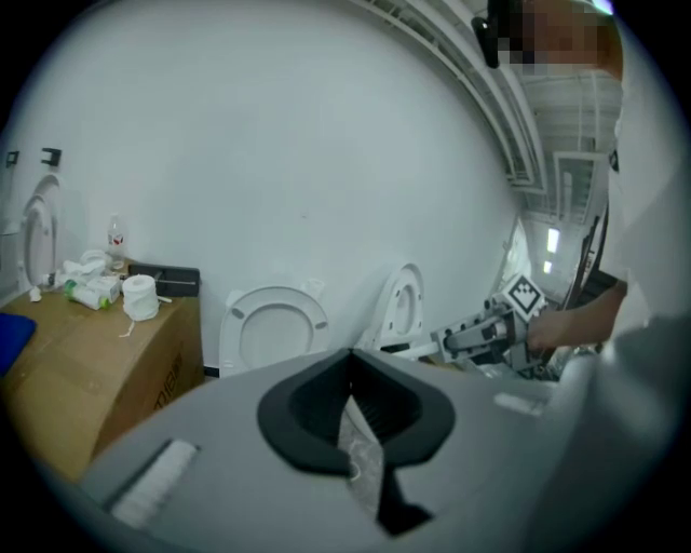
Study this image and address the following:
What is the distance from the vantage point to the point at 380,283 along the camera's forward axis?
102.2 centimetres

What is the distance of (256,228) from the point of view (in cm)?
65.0

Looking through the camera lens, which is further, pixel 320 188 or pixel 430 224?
pixel 430 224

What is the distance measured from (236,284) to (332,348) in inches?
27.70

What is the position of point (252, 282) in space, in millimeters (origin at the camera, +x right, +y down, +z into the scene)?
(-450, 49, 706)

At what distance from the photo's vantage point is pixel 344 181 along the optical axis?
2.459 ft

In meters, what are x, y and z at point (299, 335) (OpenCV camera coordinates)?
(-0.167, 0.223, 0.537)

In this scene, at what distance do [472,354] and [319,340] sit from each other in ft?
1.560

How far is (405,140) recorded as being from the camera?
80.8 cm

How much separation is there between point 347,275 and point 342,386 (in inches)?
31.93

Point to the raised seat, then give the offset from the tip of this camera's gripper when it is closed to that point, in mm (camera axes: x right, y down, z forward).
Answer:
(273,325), offset (-250, 124, 385)

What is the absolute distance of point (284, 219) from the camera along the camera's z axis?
0.690 m

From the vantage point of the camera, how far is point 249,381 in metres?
0.062

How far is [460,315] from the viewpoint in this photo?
1746 mm

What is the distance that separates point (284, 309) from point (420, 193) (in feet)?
3.425

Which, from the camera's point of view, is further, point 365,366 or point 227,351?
point 227,351

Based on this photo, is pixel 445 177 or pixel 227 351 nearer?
pixel 227 351

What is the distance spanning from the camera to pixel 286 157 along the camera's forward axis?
0.611 metres
